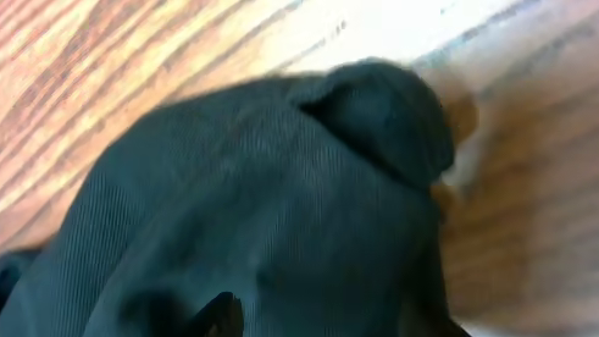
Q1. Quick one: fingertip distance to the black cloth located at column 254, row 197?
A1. 3.2 centimetres

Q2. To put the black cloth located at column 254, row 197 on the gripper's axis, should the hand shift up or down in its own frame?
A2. up

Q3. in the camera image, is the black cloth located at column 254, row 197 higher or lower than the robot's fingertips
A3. higher

